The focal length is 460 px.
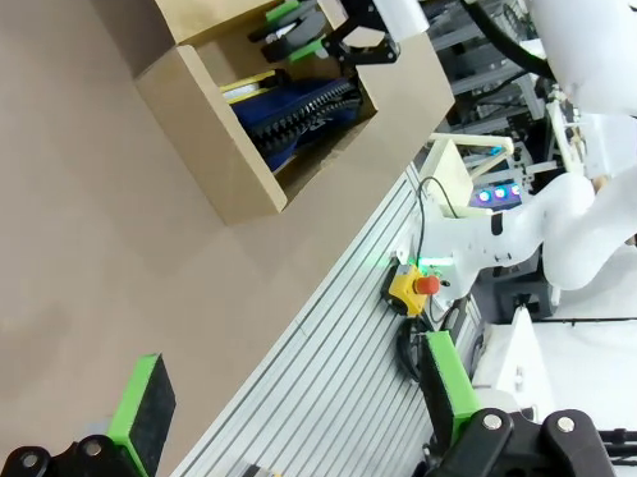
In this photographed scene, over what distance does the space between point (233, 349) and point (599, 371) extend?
2819 millimetres

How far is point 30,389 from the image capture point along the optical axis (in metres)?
0.313

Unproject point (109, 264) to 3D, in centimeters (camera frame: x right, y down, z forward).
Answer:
(-18.5, 2.4, 38.4)

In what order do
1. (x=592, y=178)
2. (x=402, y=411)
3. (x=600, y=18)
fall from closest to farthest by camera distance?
(x=600, y=18), (x=402, y=411), (x=592, y=178)

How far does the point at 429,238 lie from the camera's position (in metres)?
1.003

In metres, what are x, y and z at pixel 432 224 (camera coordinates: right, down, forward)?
(0.256, -0.030, 1.019)

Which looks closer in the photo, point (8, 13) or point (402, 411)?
point (8, 13)

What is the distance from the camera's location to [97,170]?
383 mm

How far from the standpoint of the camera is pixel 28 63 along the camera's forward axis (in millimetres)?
334

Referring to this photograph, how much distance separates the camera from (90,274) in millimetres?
368

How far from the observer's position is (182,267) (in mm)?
442

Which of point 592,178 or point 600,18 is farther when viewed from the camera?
point 592,178

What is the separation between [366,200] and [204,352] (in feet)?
1.134

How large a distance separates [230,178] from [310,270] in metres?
0.187

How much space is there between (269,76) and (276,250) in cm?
21.7

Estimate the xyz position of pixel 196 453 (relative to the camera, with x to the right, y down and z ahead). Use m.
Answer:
(-0.162, 0.294, 0.571)

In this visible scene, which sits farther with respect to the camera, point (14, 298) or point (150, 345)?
point (150, 345)

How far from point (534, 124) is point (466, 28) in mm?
692

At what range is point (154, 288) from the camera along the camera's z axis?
415 millimetres

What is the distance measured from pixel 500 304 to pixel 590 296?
28.21 inches

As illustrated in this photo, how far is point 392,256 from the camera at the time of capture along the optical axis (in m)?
0.955

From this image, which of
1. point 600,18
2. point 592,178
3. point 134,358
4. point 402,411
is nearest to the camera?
point 600,18

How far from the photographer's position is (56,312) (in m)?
0.341
